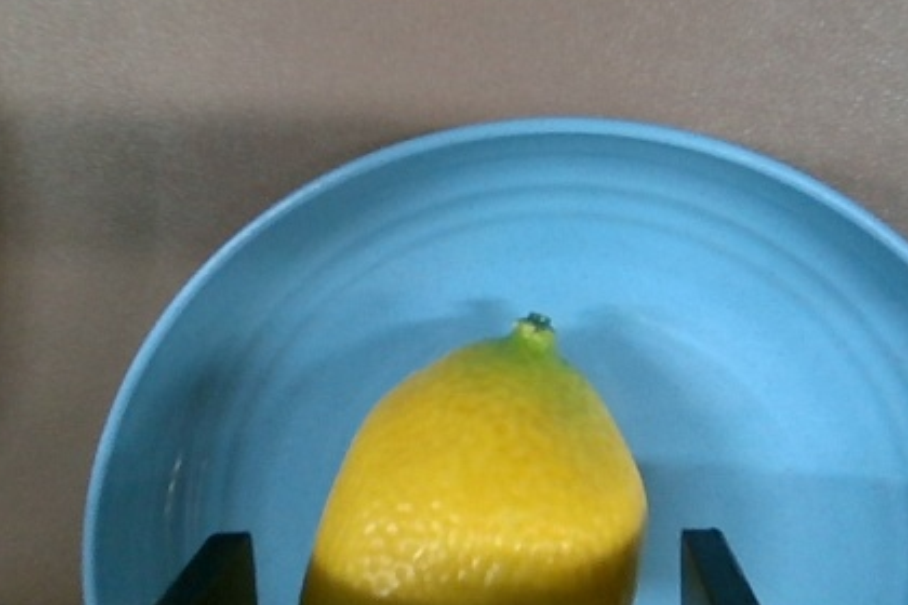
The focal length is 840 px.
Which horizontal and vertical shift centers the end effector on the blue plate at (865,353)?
right by 3 in / up by 1 in
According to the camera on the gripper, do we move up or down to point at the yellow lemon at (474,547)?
up
